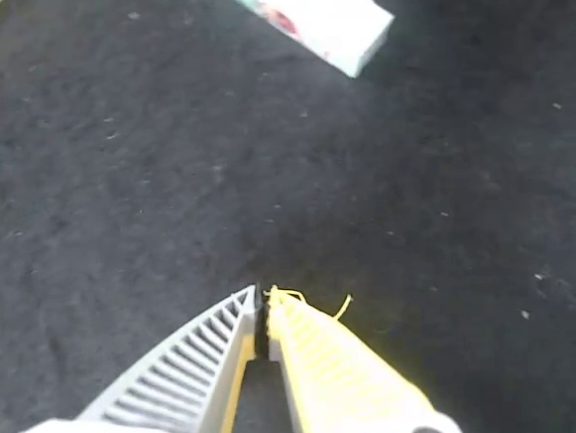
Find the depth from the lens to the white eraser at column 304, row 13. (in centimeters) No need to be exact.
From the viewpoint of this photo, the white eraser at column 304, row 13 is 13 cm away.
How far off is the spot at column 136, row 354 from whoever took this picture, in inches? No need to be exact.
The spot at column 136, row 354 sits 5 in from the camera.
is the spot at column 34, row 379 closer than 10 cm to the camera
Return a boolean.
False
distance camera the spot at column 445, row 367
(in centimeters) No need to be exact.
Relative to the camera, the spot at column 445, row 367 sits at a depth of 13 cm.
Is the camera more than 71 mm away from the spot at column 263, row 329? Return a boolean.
True
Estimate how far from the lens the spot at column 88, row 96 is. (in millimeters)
From the lens, the spot at column 88, row 96 is about 144 mm away.
